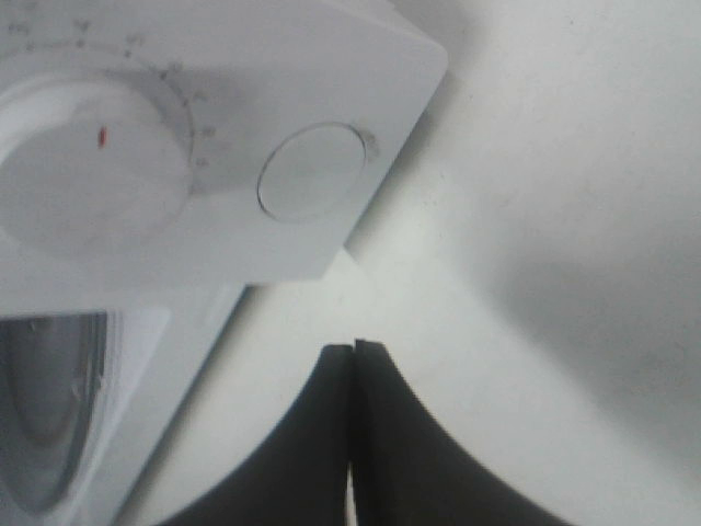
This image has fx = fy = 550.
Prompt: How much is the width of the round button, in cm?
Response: 3.5

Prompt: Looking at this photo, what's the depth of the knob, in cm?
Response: 10.2

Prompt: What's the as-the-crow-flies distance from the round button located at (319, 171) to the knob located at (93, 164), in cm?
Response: 6.6

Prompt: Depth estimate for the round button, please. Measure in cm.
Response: 15.5

